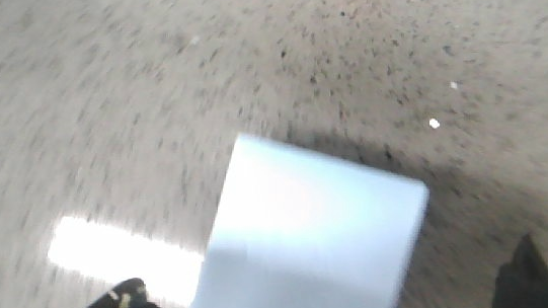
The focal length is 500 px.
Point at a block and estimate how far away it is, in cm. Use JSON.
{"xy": [311, 256], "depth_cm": 14.5}
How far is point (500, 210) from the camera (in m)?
0.207
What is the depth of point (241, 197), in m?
0.144
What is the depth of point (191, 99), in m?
0.205
